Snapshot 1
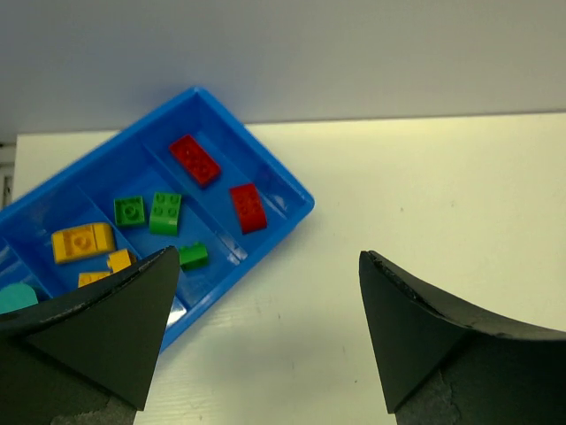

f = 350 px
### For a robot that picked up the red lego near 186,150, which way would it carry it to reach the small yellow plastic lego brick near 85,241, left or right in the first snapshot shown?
Left.

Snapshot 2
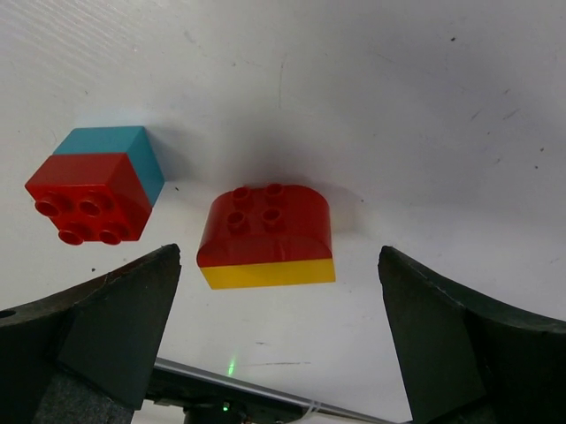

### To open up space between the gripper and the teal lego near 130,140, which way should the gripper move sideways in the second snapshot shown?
Right.

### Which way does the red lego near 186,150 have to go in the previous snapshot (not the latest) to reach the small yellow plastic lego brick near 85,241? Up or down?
Down.

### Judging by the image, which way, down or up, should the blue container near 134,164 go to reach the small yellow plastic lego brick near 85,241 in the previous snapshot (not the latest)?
Down.

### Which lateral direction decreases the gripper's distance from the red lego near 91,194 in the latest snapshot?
Left.

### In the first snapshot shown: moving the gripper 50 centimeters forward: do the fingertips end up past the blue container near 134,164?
Yep.

